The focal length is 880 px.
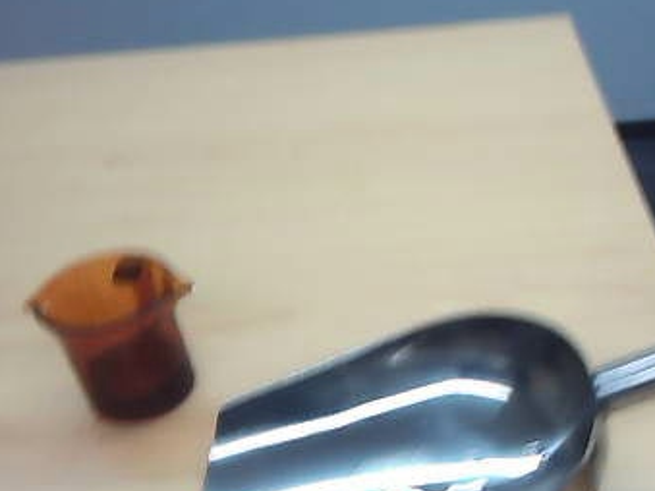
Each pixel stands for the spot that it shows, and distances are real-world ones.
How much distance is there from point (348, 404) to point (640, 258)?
0.655 ft

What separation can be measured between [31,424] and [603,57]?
1751mm

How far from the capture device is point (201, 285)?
1.653 feet

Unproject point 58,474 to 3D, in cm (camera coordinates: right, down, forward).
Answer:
(-11.7, 10.1, 39.8)

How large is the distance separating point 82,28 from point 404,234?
1.44 meters

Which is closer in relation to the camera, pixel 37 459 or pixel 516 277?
pixel 37 459

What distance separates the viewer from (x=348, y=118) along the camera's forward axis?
0.65 meters

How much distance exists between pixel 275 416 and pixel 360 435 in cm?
3.9

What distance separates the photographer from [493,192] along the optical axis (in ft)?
1.78

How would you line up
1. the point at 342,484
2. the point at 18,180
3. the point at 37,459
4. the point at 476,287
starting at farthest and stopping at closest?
the point at 18,180
the point at 476,287
the point at 37,459
the point at 342,484

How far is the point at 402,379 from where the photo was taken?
368 millimetres

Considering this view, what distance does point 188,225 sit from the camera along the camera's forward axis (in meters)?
0.56

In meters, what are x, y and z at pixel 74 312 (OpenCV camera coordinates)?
(-0.112, 0.031, 0.410)

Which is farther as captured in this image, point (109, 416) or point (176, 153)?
point (176, 153)

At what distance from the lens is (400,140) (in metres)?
0.61

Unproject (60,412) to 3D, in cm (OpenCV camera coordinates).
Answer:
(-12.6, 8.0, 43.2)

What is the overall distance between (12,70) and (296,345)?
18.47 inches

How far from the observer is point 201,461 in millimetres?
391

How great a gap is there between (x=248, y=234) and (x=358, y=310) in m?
0.11

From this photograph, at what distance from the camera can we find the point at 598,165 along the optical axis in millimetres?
551

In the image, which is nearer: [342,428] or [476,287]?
[342,428]

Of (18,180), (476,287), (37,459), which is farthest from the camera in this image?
(18,180)

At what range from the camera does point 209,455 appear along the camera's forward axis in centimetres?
37.2
